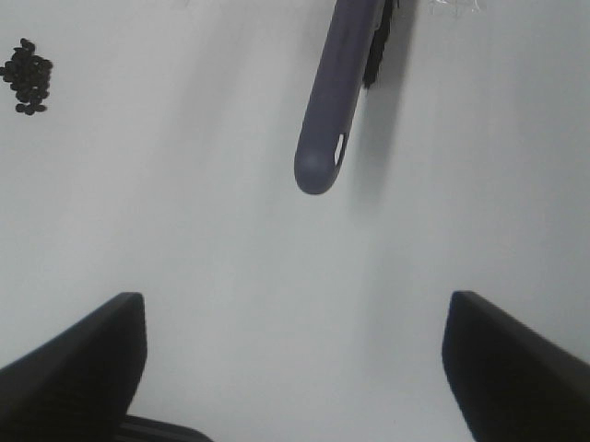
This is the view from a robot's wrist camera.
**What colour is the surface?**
Pale grey or white

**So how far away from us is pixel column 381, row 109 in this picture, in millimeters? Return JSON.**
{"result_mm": 411}

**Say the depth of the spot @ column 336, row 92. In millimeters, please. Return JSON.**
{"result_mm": 274}

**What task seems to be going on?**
Possibly sweeping up small dark bits

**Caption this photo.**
A gripper hovers over a pale surface with a dark, rounded handle and a small pile of black bits.

